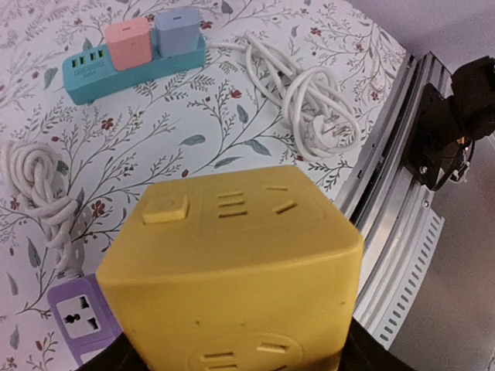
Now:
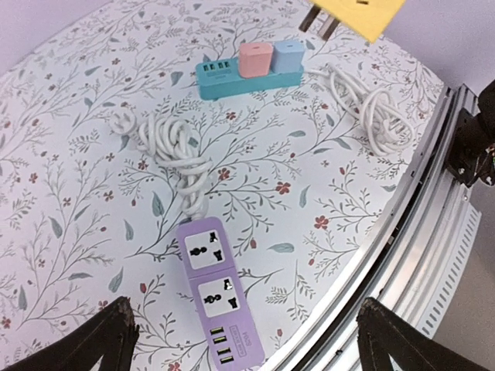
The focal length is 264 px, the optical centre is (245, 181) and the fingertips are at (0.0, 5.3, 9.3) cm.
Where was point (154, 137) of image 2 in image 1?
[9, 176]
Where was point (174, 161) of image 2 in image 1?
[33, 208]
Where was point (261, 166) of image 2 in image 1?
[142, 194]
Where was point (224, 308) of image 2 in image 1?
out of view
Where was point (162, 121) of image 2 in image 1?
[17, 152]
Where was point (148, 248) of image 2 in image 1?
[33, 304]
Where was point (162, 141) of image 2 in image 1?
[18, 180]
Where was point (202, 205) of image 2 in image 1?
[72, 259]
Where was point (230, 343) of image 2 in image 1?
out of view
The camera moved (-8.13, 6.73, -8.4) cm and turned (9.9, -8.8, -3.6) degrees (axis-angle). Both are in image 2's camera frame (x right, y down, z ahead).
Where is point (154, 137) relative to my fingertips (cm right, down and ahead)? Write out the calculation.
Same point in image 1: (9, 176)
Lens distortion: too large to triangulate
Estimated depth: about 28.8 cm
Right of the camera: about -10.5 cm
Down from the camera: about -5.0 cm
Offset = (right, down, depth) - fingertips = (-10.5, -5.0, 28.8) - (0.0, 5.3, 9.3) = (-10.5, -10.3, 19.5) cm
Between the fingers? no
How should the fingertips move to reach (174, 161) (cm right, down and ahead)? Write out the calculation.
Same point in image 1: (33, 208)
Lens distortion: too large to triangulate
Estimated depth: about 28.4 cm
Right of the camera: about -7.8 cm
Down from the camera: about -2.2 cm
Offset = (right, down, depth) - fingertips = (-7.8, -2.2, 28.4) - (0.0, 5.3, 9.3) = (-7.8, -7.5, 19.1) cm
Between the fingers? no
